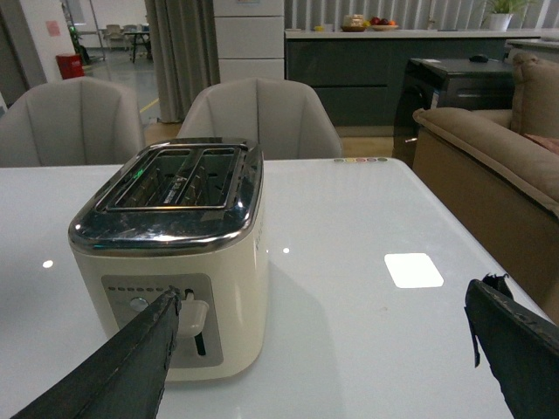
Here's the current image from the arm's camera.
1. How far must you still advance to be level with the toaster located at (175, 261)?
around 126 millimeters
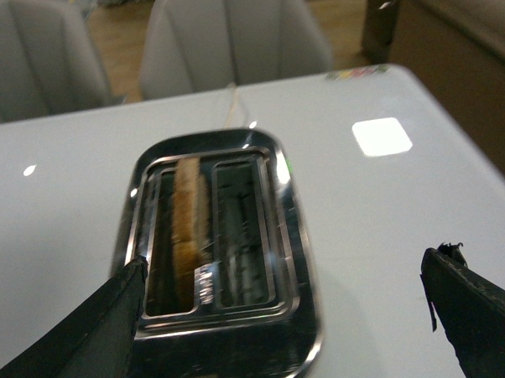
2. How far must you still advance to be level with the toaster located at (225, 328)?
around 62 millimeters
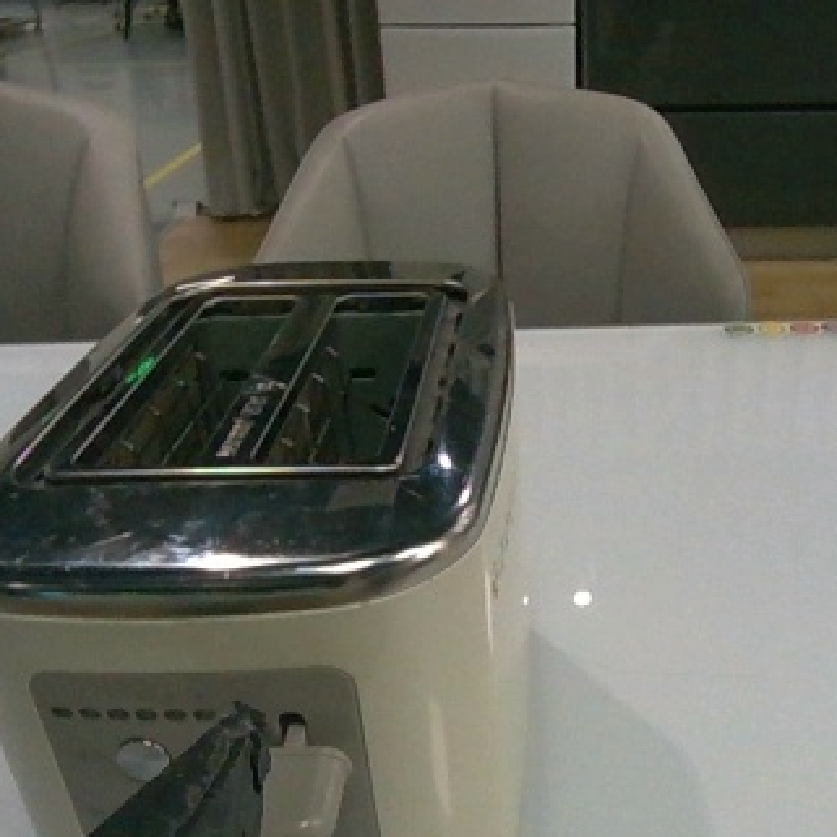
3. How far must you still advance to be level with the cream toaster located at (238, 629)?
around 126 millimeters
